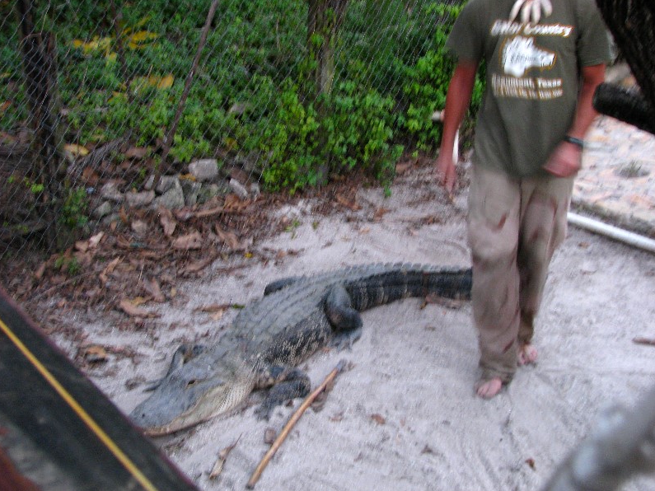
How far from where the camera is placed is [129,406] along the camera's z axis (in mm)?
3341

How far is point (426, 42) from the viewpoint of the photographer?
6.15 metres

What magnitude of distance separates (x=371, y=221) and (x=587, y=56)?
3.00 meters

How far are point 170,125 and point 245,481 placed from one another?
3.43 m

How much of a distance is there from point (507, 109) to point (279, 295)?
6.61 feet

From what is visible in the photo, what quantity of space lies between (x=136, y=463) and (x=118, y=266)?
3.93 metres

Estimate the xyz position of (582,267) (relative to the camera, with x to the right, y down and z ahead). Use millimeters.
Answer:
(1969, 169, 4552)

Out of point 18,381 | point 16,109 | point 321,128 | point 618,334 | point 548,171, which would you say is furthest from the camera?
point 321,128

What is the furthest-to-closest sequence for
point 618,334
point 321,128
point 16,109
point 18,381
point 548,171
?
1. point 321,128
2. point 16,109
3. point 618,334
4. point 548,171
5. point 18,381

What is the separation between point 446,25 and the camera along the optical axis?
6.26 meters

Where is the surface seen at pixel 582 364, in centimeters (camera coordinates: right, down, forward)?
(150, 70, 347)

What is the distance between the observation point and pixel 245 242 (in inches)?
197

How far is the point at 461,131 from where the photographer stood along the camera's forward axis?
259 inches

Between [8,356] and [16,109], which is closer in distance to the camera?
[8,356]

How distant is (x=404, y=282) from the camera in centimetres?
428

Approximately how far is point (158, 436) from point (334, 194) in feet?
10.4

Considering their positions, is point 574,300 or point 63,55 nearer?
point 574,300

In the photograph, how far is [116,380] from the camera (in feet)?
11.7

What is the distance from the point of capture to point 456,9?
20.4ft

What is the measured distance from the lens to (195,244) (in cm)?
487

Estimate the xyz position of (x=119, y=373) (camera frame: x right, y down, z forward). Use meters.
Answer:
(-1.28, 0.79, 3.62)

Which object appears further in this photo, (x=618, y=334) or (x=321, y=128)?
(x=321, y=128)

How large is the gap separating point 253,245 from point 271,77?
5.95ft
